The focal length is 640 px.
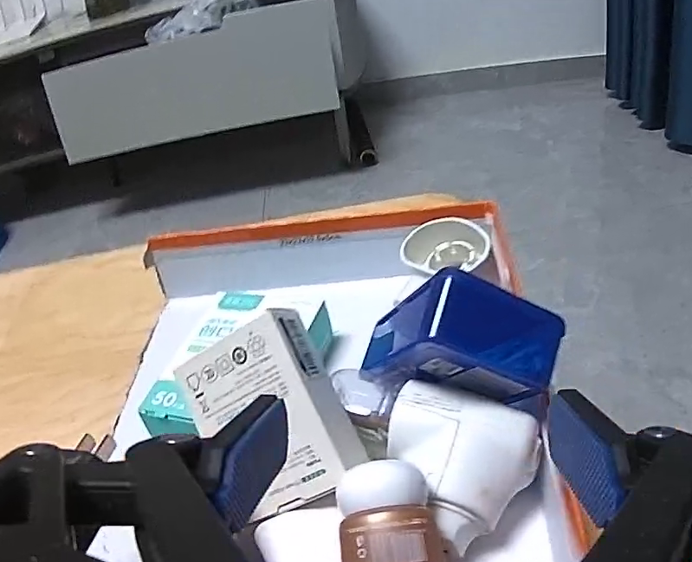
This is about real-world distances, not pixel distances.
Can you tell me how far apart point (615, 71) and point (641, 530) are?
1718mm

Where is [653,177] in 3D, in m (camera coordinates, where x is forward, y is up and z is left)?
(1.237, 0.216, -0.642)

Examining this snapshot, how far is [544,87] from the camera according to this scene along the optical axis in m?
1.699

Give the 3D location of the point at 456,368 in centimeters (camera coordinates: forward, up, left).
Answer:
(24.7, -3.4, -4.3)

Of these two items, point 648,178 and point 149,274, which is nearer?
point 149,274

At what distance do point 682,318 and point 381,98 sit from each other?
112.3 cm

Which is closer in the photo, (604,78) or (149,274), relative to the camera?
(149,274)

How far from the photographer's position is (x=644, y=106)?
4.607 feet

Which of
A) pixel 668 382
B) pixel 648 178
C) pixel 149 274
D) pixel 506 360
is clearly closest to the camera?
pixel 506 360

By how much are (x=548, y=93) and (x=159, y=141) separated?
104.4cm

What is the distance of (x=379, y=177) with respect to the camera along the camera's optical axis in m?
1.409

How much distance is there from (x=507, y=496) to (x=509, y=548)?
29 mm

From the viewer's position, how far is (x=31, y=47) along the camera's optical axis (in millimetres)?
1256

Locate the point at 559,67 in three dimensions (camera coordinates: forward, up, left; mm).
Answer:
(1696, 606, -598)

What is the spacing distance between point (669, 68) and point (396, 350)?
139.8 centimetres

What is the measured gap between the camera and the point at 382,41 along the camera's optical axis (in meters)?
1.666

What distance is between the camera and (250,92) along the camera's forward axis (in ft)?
4.068

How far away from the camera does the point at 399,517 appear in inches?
8.35

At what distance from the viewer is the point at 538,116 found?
155.9cm

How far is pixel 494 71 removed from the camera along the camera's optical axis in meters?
1.709

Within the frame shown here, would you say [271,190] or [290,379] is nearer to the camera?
[290,379]

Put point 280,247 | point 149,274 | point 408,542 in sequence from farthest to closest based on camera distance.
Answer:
point 149,274 → point 280,247 → point 408,542

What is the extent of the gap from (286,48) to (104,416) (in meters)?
0.988
